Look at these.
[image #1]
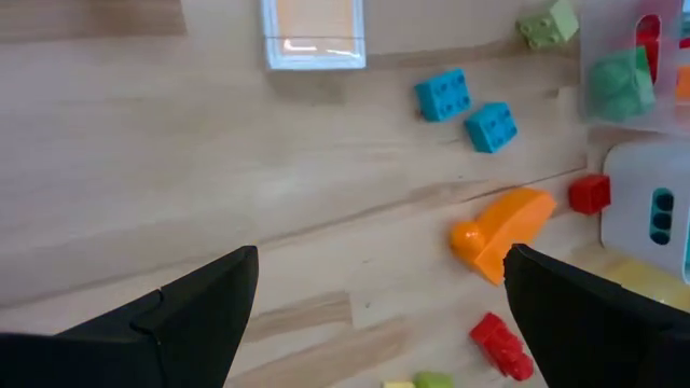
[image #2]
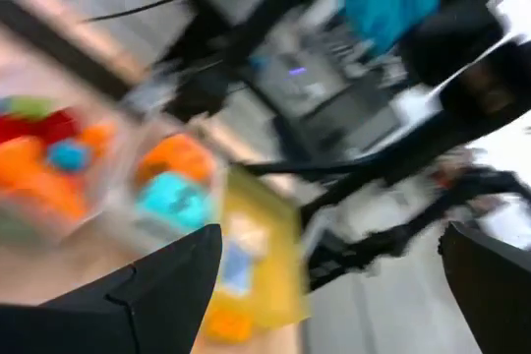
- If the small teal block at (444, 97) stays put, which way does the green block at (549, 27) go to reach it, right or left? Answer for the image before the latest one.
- Left
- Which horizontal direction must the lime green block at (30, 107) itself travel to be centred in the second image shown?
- Right
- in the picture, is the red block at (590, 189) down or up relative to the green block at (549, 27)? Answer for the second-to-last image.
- Down
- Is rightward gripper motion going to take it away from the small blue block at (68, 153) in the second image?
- Yes
